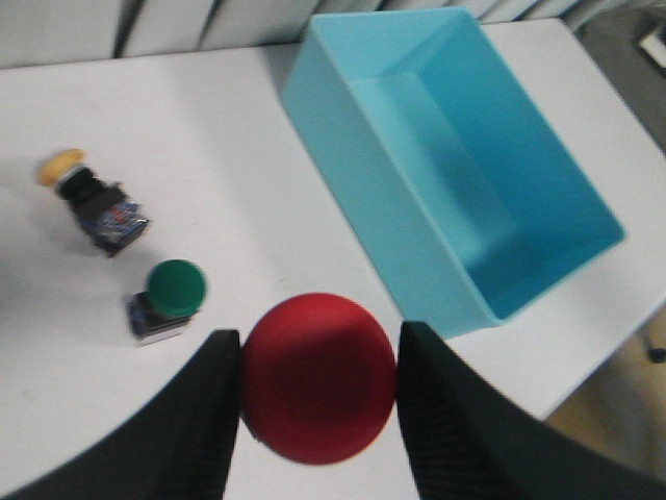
Input: Would you mind estimating how wide the red button @ (x=318, y=378) is? Roughly is fine.
Output: 35 mm
Input: Out of the red button @ (x=318, y=378) and the green-capped button @ (x=173, y=297), which is closer in?
Output: The red button
